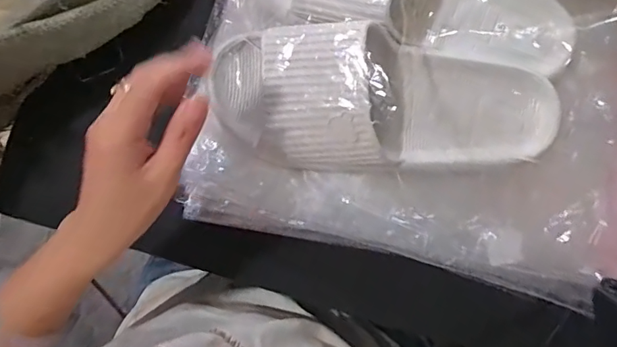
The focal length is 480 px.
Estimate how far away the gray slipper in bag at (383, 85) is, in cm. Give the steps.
Edge pixels: (208, 94), (556, 94)
True size ≈ 27.2 cm
Size in the image = 556 − 208 = 348 px
Depth = focal length × true size / size in the image = 480 × 27.2 / 348 = 37.5 cm
